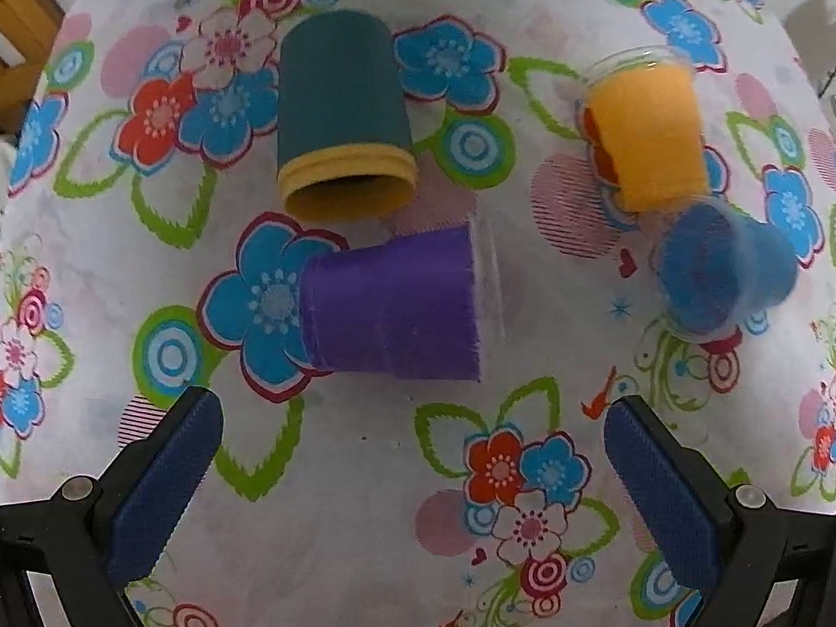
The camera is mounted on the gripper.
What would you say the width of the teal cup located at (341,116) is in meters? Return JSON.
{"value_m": 0.063}
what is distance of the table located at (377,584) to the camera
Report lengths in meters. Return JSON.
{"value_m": 0.196}
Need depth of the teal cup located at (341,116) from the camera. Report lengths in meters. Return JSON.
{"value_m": 0.200}
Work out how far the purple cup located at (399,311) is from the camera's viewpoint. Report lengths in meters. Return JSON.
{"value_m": 0.171}
